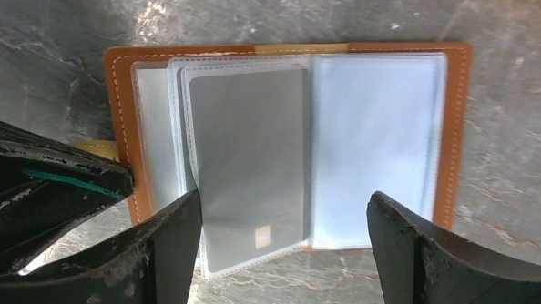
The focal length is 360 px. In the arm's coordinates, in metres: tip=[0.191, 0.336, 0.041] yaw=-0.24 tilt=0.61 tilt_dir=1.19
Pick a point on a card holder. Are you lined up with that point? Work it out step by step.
Card holder: at (448, 135)
Where the gripper would land if lowered vertically: (281, 188)
Offset right in the picture ≈ 0.083 m
Offset up in the picture ≈ 0.019 m
Picture right, in the arm's axes = (cos(yaw), sin(yaw)) = (cos(-0.24), sin(-0.24)) = (0.971, -0.238)
Picture up, in the arm's axes = (-sin(yaw), cos(yaw)) = (0.238, 0.971)
Move = offset right · picture right + offset up · picture up = 0.083 · (0.971, -0.238) + 0.019 · (0.238, 0.971) = (0.085, -0.001) m
Goal = tip + move = (0.191, 0.336) + (0.085, -0.001) = (0.276, 0.335) m
Distance to move = √(0.085² + (-0.001)²) = 0.085 m
Lined up (within 0.02 m)? 0.085 ≥ 0.02, so no
